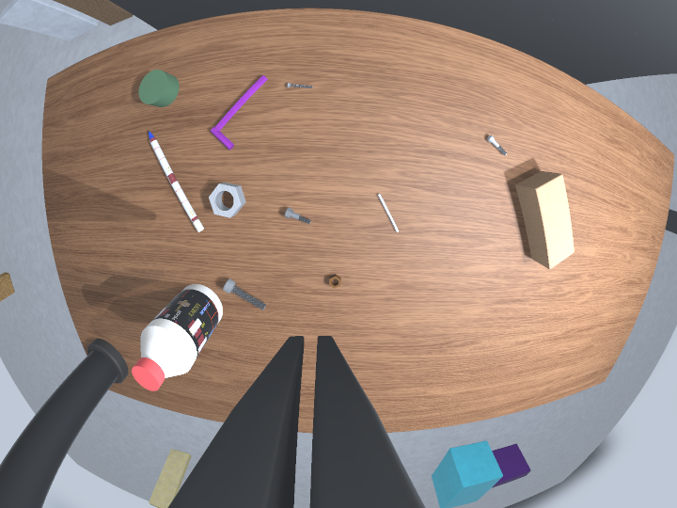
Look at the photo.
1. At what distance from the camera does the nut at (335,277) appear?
Maybe 29.7 centimetres.
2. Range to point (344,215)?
Maybe 28.2 centimetres.
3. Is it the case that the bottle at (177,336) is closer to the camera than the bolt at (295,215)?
Yes
